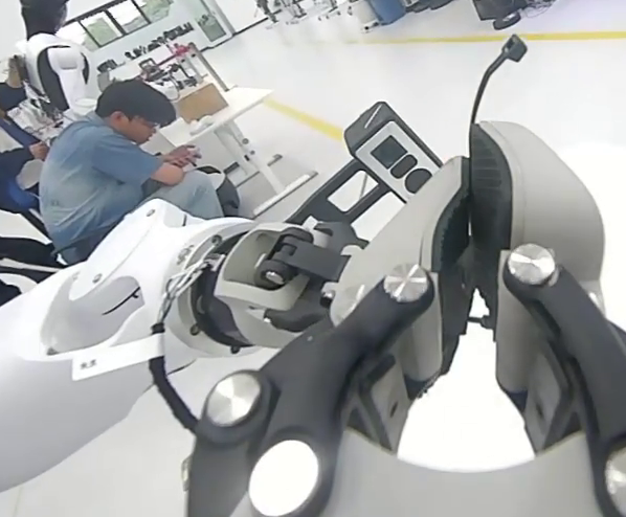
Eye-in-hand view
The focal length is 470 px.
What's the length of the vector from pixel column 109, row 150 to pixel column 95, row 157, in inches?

The distance is about 2.2 inches.

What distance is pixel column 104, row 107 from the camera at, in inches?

Depth: 87.5 inches.

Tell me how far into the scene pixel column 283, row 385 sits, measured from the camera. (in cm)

Somewhere near 8.3 centimetres.

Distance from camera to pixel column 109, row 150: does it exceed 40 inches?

Yes.

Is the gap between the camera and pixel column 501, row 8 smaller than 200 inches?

Yes.

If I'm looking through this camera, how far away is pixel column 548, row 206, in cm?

It's roughly 8.9 centimetres from the lens.

